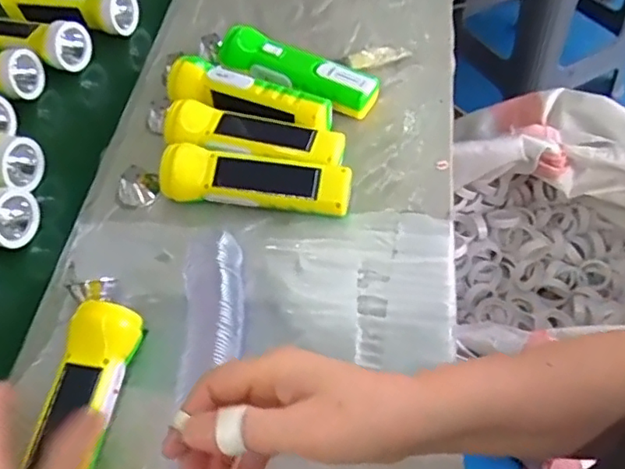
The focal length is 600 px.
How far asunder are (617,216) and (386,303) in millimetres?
540

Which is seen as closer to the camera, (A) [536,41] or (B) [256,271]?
(B) [256,271]

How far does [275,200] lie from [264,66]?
145mm

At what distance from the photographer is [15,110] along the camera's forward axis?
577 mm

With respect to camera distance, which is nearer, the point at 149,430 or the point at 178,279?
the point at 149,430

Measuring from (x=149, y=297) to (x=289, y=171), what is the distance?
154 mm

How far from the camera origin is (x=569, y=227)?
97.9 centimetres

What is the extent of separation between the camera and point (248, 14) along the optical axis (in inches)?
25.42

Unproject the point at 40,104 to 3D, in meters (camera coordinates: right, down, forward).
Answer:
(-0.286, -0.137, 0.625)

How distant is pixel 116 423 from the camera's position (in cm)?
42.6

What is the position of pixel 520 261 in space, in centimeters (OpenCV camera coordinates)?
(32.8, 4.2, 94.2)

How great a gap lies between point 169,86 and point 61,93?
160mm

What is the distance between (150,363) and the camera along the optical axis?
1.474 feet

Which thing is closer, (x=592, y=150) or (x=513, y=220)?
(x=592, y=150)

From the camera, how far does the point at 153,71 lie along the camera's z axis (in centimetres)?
61.1

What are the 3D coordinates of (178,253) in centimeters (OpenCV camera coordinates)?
(-11.3, 1.6, 50.0)

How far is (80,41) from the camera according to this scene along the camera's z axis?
0.608 meters

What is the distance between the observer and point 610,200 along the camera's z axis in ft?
2.716

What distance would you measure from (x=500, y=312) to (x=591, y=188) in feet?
0.772

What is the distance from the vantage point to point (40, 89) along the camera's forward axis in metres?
0.607

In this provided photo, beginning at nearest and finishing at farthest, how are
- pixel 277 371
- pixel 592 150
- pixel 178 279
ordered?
pixel 277 371 < pixel 178 279 < pixel 592 150

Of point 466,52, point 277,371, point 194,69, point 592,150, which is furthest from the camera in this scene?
point 466,52

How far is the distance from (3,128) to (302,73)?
0.291 m
